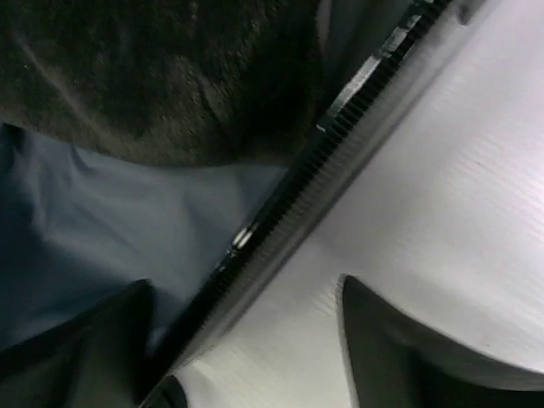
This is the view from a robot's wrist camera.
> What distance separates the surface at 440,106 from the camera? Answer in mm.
210 mm from the camera.
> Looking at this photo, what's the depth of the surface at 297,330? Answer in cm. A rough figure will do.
I'd say 24 cm.
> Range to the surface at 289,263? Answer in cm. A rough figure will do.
I'd say 24 cm.
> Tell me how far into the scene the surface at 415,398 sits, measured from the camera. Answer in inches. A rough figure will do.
About 3 in from the camera.
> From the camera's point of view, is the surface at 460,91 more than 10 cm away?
Yep.
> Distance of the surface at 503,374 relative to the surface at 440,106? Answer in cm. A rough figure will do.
About 16 cm.
